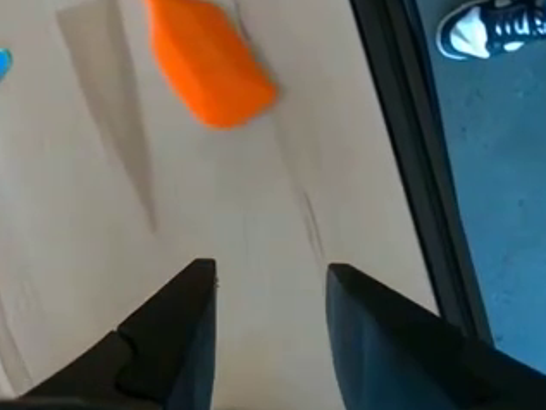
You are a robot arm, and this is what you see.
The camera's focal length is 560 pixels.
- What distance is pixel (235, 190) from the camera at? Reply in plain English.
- The depth is 27.8 centimetres.
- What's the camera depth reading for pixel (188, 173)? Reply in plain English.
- 27.5 centimetres.
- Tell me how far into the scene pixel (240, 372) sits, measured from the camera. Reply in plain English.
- 29.6 centimetres.
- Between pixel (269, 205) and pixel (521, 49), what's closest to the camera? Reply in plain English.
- The closer one is pixel (269, 205).
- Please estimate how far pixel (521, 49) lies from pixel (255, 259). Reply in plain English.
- Roughly 94.8 centimetres.
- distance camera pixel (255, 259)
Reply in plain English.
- 28.5 centimetres from the camera.
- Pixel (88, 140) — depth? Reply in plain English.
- 27.0 centimetres or so.
